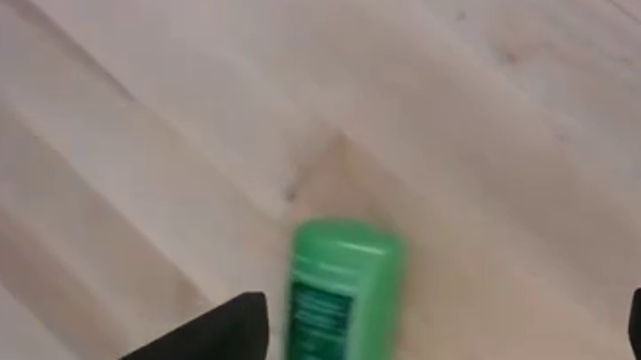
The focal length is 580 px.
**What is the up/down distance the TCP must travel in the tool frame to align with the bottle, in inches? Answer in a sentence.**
In the gripper's frame, the bottle's up/down displacement from the approach line is 1.8 in down.

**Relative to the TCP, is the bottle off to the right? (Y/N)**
N.

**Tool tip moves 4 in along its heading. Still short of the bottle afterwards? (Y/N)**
N.

